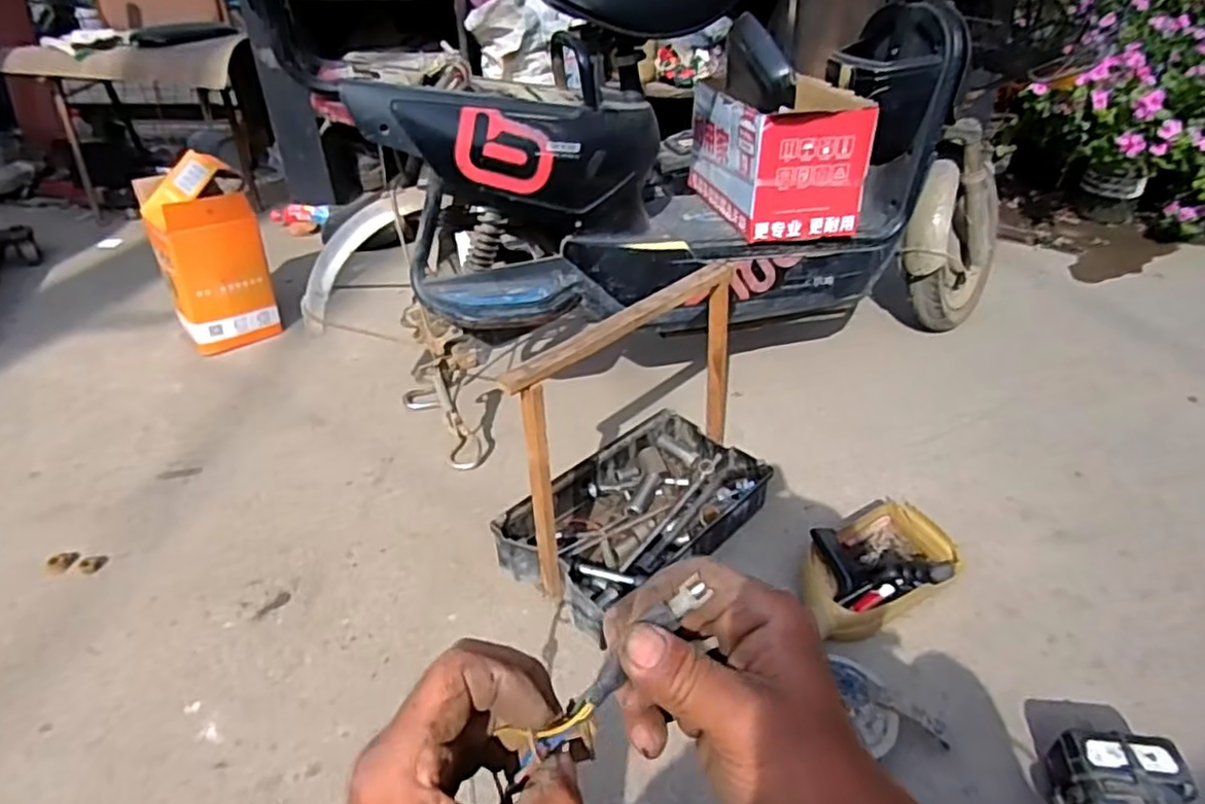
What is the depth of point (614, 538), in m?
1.00
